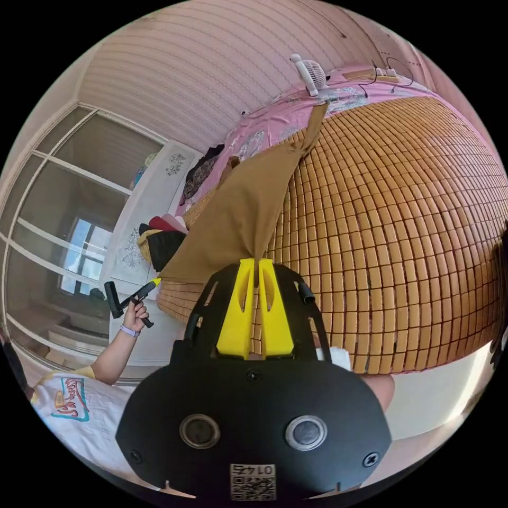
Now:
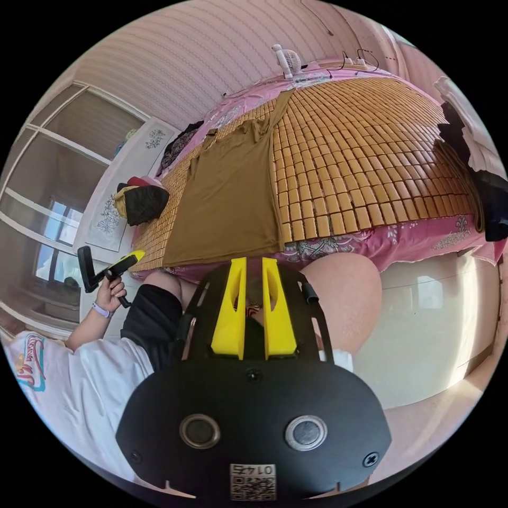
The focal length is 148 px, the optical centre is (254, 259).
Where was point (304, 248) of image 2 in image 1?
hidden
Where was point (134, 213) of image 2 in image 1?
[159, 259]
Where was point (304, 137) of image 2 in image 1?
[356, 219]
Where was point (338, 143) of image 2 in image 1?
[401, 245]
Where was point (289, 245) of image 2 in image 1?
hidden
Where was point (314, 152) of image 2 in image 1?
[369, 256]
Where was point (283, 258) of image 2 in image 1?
hidden
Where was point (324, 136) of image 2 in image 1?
[382, 226]
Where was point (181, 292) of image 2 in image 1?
hidden
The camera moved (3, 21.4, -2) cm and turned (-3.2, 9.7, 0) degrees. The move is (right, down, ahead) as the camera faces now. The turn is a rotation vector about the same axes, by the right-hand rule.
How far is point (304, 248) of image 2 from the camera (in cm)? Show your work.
Match in image 1: hidden, so can't triangulate
Estimated depth ~ 25.4 cm
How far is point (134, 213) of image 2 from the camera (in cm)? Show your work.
Match in image 1: (159, 259)
Lens distortion: too large to triangulate
Estimated depth ~ 62.2 cm
